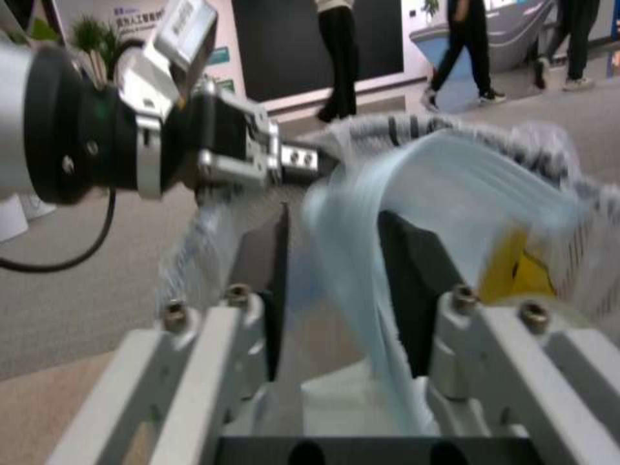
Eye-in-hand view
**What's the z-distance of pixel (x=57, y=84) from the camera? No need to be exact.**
16 cm

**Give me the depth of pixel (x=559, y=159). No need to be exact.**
18 cm

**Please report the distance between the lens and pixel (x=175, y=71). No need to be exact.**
18 cm

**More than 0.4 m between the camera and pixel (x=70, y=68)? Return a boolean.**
false

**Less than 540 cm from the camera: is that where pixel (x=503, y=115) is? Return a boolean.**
true

